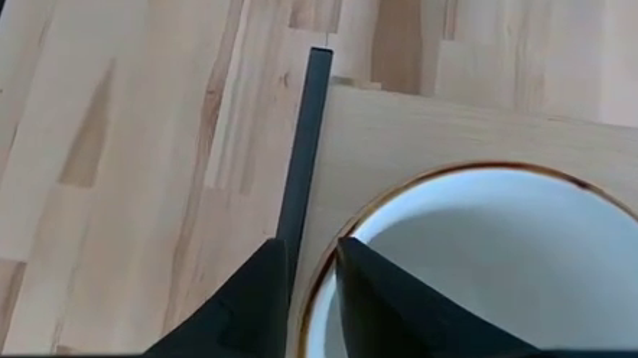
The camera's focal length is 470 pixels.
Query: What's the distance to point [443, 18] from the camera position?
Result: Roughly 417 mm
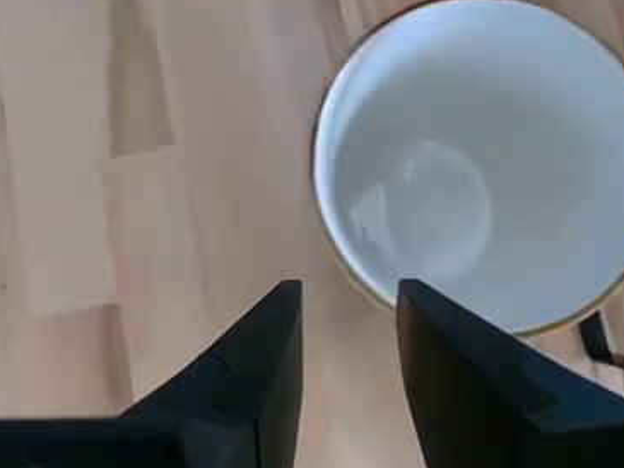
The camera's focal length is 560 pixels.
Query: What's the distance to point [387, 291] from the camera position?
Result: Roughly 143 mm
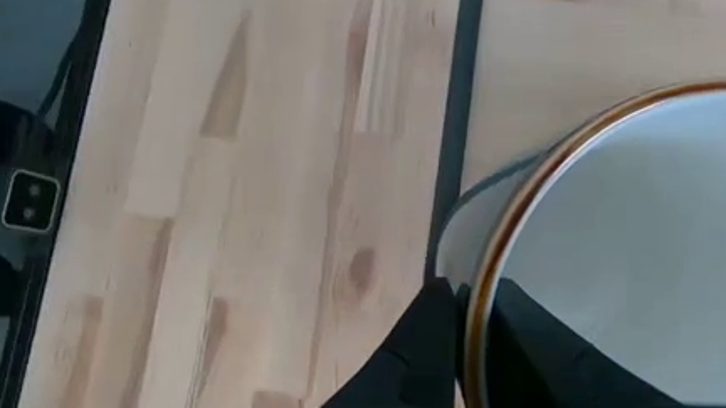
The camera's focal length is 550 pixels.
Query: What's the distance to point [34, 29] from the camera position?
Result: Roughly 1476 mm
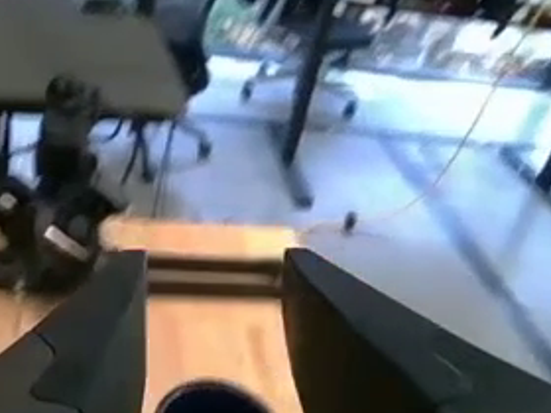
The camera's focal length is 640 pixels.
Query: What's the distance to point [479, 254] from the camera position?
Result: Roughly 3030 mm
